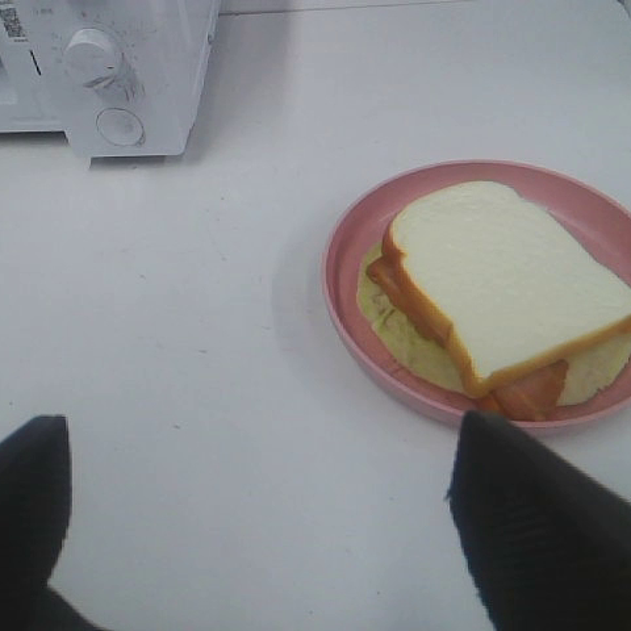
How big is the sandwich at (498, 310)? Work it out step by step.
True size ≈ 15.0 cm
Edges: (395, 216), (592, 395)
Apparent size = √((592 − 395)² + (395 − 216)²) = 266 px
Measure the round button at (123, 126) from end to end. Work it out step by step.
True size ≈ 3.5 cm
Edges: (97, 126), (142, 126)
Apparent size = 142 − 97 = 45 px
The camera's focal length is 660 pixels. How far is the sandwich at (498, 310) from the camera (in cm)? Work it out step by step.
Depth = focal length × true size / apparent size = 660 × 15.0 / 266 = 37.2 cm
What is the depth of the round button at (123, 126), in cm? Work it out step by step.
Depth = focal length × true size / apparent size = 660 × 3.5 / 45 = 51.3 cm
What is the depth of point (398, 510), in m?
0.35
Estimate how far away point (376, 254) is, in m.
0.42
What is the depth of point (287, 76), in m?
0.62
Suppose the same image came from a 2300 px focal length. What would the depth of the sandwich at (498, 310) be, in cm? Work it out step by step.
Depth = focal length × true size / apparent size = 2300 × 15.0 / 266 = 129.7 cm
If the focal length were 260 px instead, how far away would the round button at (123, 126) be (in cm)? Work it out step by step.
Depth = focal length × true size / apparent size = 260 × 3.5 / 45 = 20.2 cm
